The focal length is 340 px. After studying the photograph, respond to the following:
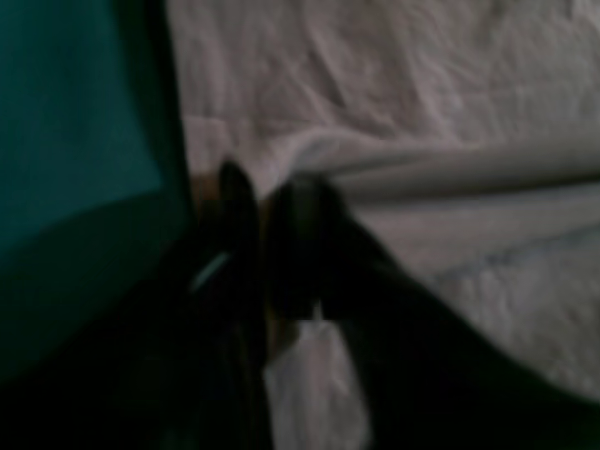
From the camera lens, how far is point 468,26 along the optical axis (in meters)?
0.164

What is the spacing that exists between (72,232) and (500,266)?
0.557 ft

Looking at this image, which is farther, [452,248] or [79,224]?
[452,248]

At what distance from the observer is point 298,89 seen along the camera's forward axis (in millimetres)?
137

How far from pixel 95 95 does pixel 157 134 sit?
0.080ft

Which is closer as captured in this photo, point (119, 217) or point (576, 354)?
point (119, 217)

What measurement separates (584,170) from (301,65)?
0.467ft

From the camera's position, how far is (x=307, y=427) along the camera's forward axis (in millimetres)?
120

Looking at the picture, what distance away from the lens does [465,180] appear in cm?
14.9

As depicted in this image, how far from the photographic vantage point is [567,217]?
16.1 centimetres

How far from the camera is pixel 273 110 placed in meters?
0.133

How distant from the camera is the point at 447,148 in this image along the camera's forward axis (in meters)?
0.148

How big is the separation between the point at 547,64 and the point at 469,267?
0.113 meters

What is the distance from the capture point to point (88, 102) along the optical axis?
0.378 ft

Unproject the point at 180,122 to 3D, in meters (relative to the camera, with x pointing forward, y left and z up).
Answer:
(0.123, 0.044, 0.038)

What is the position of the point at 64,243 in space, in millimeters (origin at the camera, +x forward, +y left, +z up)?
(109, 78, -6)

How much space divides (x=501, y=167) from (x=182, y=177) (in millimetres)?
136

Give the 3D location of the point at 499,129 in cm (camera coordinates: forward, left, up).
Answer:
(15.7, -9.0, 4.3)

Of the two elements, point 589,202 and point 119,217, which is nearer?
point 119,217

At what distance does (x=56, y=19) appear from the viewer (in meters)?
0.115

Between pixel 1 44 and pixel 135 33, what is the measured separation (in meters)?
0.043
